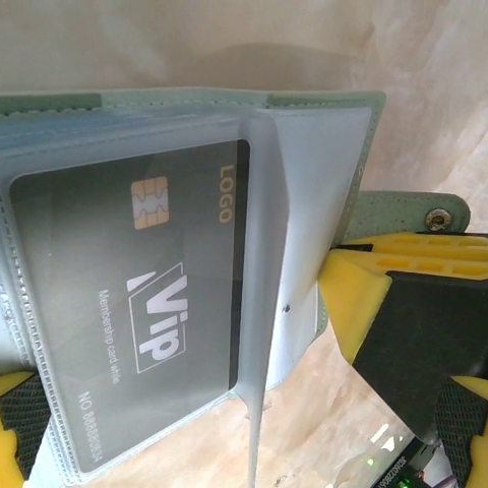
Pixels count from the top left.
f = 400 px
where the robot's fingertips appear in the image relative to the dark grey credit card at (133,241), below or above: below
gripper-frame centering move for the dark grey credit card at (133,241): left: 2 cm / up: 3 cm
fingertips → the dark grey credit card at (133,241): 4 cm
